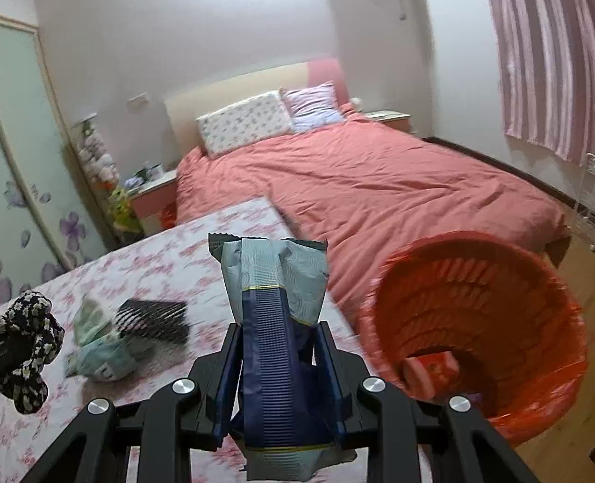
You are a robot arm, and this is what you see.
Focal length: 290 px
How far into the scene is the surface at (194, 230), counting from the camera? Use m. about 0.502 meters
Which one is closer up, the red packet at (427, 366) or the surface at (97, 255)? the red packet at (427, 366)
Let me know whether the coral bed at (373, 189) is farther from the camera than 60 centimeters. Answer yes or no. yes
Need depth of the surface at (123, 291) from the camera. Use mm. about 384 millimeters
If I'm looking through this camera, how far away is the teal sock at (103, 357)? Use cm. about 23.1 centimeters
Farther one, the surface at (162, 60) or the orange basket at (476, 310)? the surface at (162, 60)
